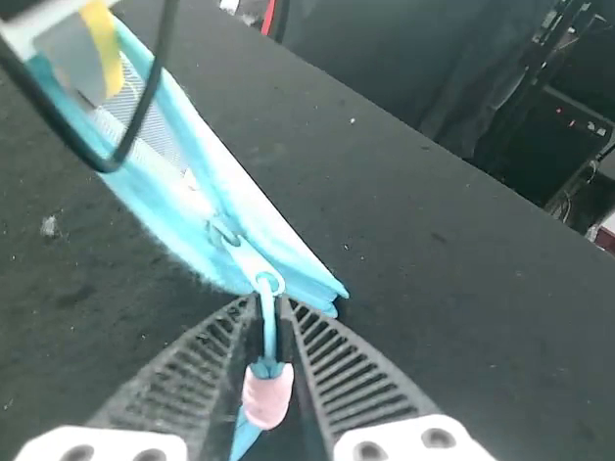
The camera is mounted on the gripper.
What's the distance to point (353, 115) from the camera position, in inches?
18.3 in
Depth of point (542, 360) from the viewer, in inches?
12.5 in
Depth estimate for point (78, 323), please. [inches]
10.2 in
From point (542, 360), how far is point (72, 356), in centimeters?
30.9 cm
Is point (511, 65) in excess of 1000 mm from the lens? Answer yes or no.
no
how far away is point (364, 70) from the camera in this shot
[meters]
0.838 m
